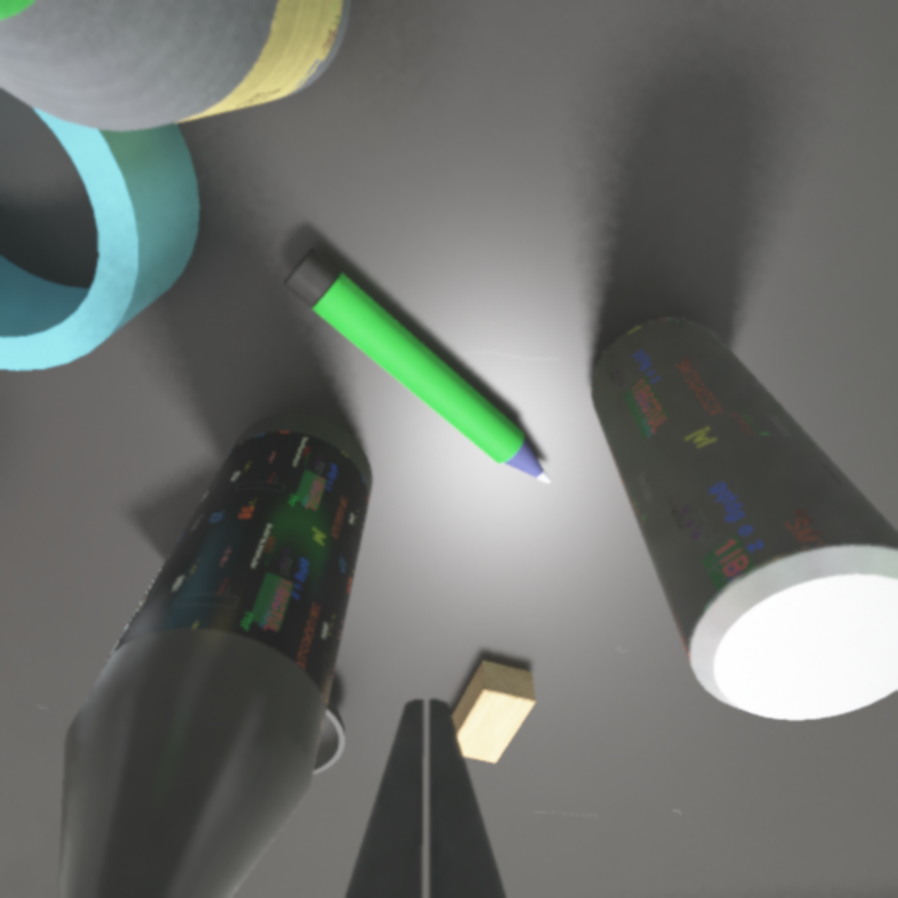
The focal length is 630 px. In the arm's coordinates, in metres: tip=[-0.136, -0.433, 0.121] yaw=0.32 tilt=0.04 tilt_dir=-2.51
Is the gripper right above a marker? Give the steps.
Marker: pixel (409, 361)
Spot straight below the gripper: (444, 377)
Gap right in the picture ~ -0.013 m
Gap up in the picture ~ 0.008 m
Picture right, in the arm's axes = (cos(yaw), sin(yaw)) = (cos(0.32), sin(0.32)) = (0.949, 0.315)
Picture up, in the arm's axes = (-sin(yaw), cos(yaw)) = (-0.315, 0.949)
Move = gap right * picture right + gap up * picture up = -0.013 * (0.949, 0.315) + 0.008 * (-0.315, 0.949) = (-0.015, 0.003) m
New position = tip + move = (-0.136, -0.433) + (-0.015, 0.003) = (-0.151, -0.430) m
Length of the move = sqrt((-0.015)**2 + 0.003**2) = 0.015 m
Lined up (within 0.02 m)? 0.015 < 0.02, so yes
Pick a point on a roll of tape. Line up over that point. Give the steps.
Roll of tape: pixel (133, 244)
Spot straight below the gripper: (444, 377)
Gap right in the picture ~ -0.087 m
Gap up in the picture ~ 0.055 m
Picture right, in the arm's axes = (cos(yaw), sin(yaw)) = (cos(0.32), sin(0.32)) = (0.949, 0.315)
Picture up, in the arm's axes = (-sin(yaw), cos(yaw)) = (-0.315, 0.949)
Move = gap right * picture right + gap up * picture up = -0.087 * (0.949, 0.315) + 0.055 * (-0.315, 0.949) = (-0.100, 0.025) m
New position = tip + move = (-0.136, -0.433) + (-0.100, 0.025) = (-0.236, -0.408) m
Length of the move = sqrt((-0.100)**2 + 0.025**2) = 0.103 m
Lined up before moving (within 0.02 m)? 0.103 >= 0.02, so no
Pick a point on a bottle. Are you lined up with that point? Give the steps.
Bottle: pixel (220, 675)
Spot straight below the gripper: (444, 377)
Gap right in the picture ~ -0.051 m
Gap up in the picture ~ -0.026 m
Picture right, in the arm's axes = (cos(yaw), sin(yaw)) = (cos(0.32), sin(0.32)) = (0.949, 0.315)
Picture up, in the arm's axes = (-sin(yaw), cos(yaw)) = (-0.315, 0.949)
Move = gap right * picture right + gap up * picture up = -0.051 * (0.949, 0.315) + (-0.026) * (-0.315, 0.949) = (-0.040, -0.041) m
New position = tip + move = (-0.136, -0.433) + (-0.040, -0.041) = (-0.176, -0.474) m
Length of the move = sqrt((-0.040)**2 + (-0.041)**2) = 0.057 m
Lined up (within 0.02 m)? 0.057 >= 0.02, so no
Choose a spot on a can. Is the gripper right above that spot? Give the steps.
Can: pixel (749, 528)
Spot straight below the gripper: (444, 377)
Gap right in the picture ~ 0.067 m
Gap up in the picture ~ 0.017 m, ignoring height (the point only appears below the landing spot because of the viewpoint)
Picture right, in the arm's axes = (cos(yaw), sin(yaw)) = (cos(0.32), sin(0.32)) = (0.949, 0.315)
Picture up, in the arm's axes = (-sin(yaw), cos(yaw)) = (-0.315, 0.949)
Move = gap right * picture right + gap up * picture up = 0.067 * (0.949, 0.315) + 0.017 * (-0.315, 0.949) = (0.058, 0.037) m
New position = tip + move = (-0.136, -0.433) + (0.058, 0.037) = (-0.078, -0.396) m
Length of the move = sqrt(0.058**2 + 0.037**2) = 0.069 m
Lined up (within 0.02 m)? 0.069 >= 0.02, so no
